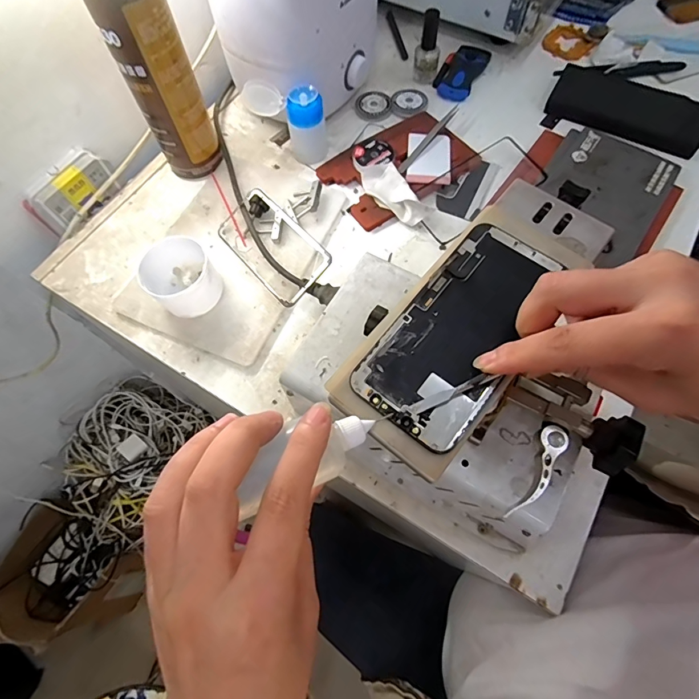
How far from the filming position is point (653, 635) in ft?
0.79

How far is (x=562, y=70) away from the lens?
54.0 cm

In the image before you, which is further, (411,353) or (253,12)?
(253,12)

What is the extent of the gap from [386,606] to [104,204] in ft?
1.97

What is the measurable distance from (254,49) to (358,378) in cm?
40.4

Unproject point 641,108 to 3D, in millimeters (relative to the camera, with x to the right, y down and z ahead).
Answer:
(346, -285, 490)

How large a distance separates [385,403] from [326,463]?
4.7 centimetres

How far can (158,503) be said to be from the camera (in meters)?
0.16

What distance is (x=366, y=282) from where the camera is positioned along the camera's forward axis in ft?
1.12

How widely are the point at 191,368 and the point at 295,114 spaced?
0.30 meters

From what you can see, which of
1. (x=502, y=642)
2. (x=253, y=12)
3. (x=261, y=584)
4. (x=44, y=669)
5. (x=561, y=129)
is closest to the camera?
(x=261, y=584)

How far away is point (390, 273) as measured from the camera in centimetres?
34.2

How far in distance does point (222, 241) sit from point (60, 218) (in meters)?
0.18

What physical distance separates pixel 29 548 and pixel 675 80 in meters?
1.38

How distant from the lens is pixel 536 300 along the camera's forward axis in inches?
8.33

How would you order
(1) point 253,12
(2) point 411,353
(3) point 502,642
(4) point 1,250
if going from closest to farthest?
(2) point 411,353
(3) point 502,642
(1) point 253,12
(4) point 1,250

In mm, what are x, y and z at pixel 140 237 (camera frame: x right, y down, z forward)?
(-235, -126, 466)

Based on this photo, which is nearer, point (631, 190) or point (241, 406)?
point (241, 406)

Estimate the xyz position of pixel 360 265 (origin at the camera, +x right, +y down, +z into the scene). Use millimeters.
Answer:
(9, -71, 348)

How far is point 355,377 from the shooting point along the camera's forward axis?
9.31 inches

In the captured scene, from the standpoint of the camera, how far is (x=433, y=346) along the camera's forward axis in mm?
241

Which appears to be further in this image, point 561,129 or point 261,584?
point 561,129

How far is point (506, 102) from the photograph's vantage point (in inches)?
20.77
